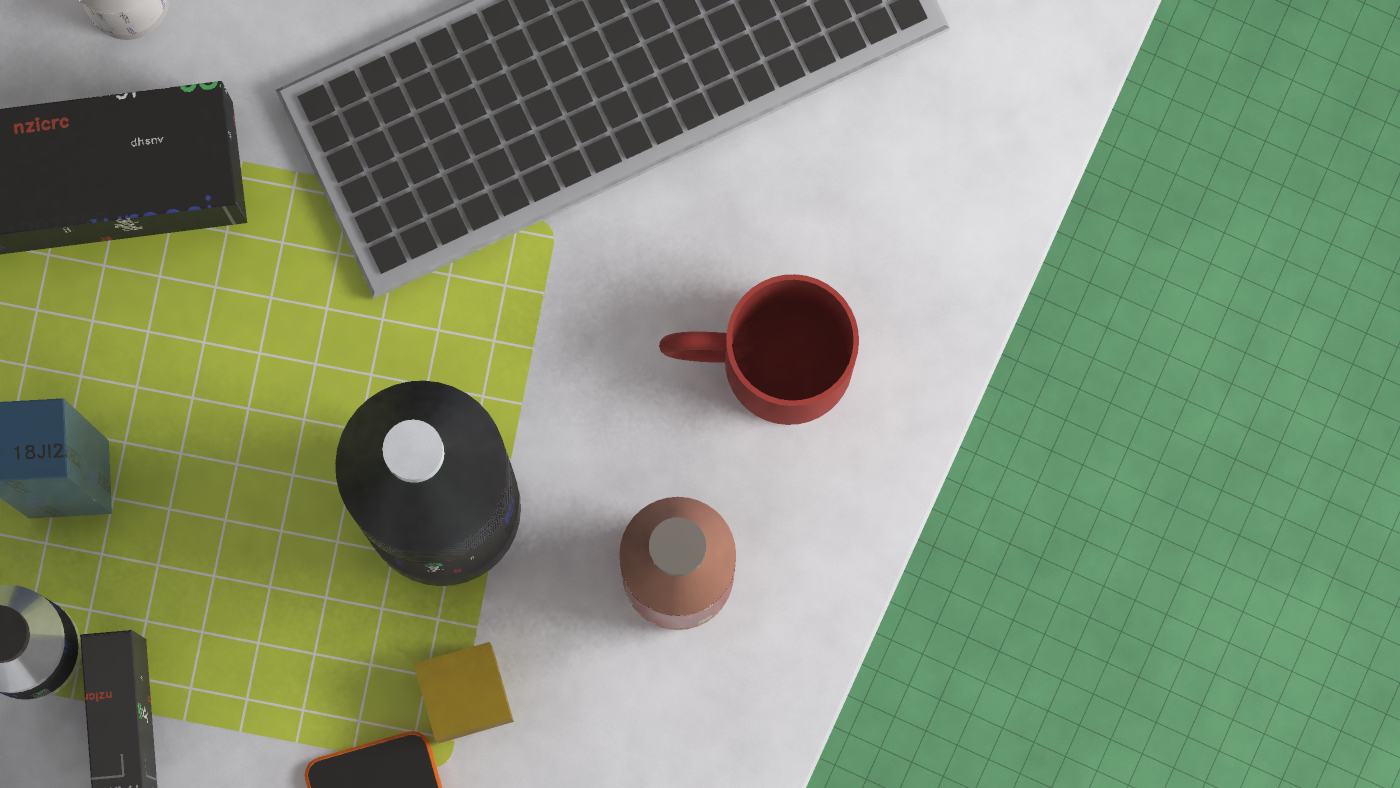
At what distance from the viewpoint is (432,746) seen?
282.4cm

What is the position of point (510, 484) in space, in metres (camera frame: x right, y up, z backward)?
(-0.100, -0.048, -2.675)

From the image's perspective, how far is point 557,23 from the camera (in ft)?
9.374

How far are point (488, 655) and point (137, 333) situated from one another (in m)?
0.275

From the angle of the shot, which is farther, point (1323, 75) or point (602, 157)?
point (1323, 75)

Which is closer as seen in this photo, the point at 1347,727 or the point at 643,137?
the point at 643,137

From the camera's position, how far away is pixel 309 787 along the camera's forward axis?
2814 millimetres

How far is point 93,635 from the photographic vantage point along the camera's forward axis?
275.6 centimetres

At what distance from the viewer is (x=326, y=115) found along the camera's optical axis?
2851 mm

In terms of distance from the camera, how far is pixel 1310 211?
355.4 cm

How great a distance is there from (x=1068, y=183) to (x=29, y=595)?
625 mm

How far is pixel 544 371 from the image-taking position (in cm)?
284.9

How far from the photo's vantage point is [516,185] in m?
2.843

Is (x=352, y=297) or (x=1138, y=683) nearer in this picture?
(x=352, y=297)

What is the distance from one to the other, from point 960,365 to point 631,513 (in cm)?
20.2

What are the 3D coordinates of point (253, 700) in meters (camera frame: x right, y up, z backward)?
(-0.248, -0.171, -2.827)

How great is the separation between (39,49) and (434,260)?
10.08 inches

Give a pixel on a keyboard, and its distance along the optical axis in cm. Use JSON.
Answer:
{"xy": [557, 107], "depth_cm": 284.9}
